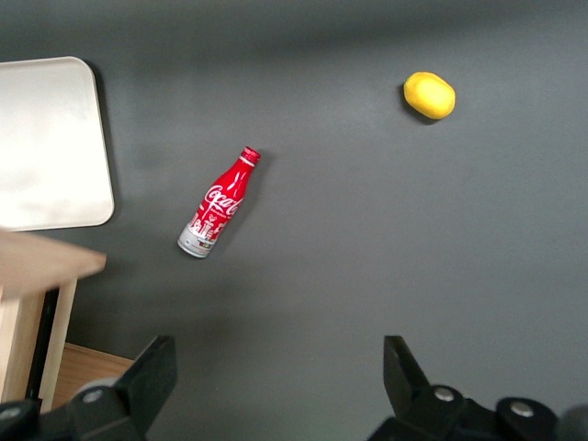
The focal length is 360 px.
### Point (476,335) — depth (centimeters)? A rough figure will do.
61 centimeters

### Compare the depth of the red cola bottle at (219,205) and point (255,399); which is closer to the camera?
the red cola bottle at (219,205)

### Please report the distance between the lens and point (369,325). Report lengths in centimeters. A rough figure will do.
61 centimeters

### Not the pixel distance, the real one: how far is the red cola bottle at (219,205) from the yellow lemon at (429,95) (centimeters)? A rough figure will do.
35 centimeters

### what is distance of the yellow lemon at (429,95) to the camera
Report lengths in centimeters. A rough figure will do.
51 centimeters

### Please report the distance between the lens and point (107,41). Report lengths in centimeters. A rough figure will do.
54 centimeters

